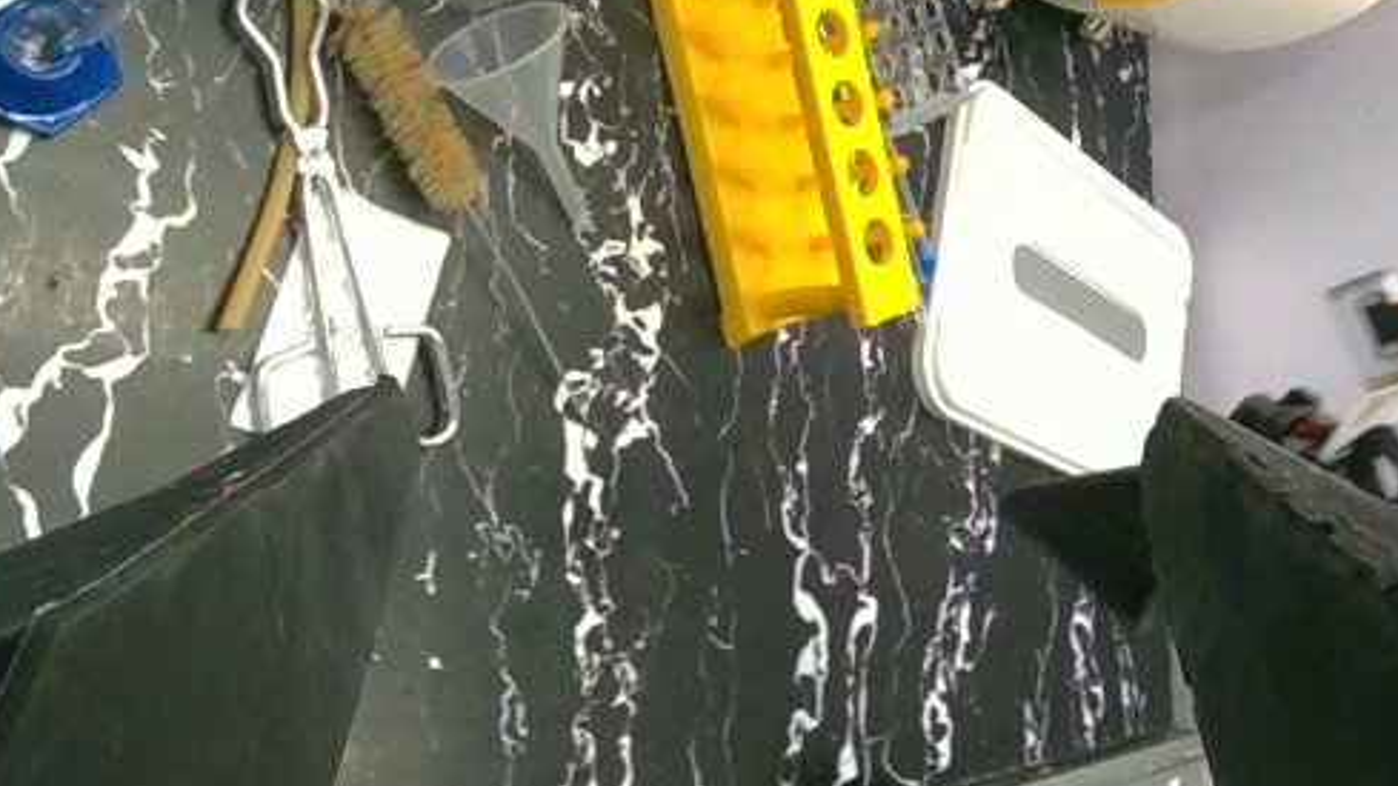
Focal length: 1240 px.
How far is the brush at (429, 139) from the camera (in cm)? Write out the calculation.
Actual span ≈ 17.7 cm
Opposite edges: (349, 0), (565, 377)
Span in the image = √((565 - 349)² + (377 - 0)²) = 434 px
Depth = focal length × actual span / span in the image = 1240 × 17.7 / 434 = 50.6 cm
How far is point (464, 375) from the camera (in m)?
0.502
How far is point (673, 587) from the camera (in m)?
0.567
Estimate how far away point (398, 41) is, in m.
0.475
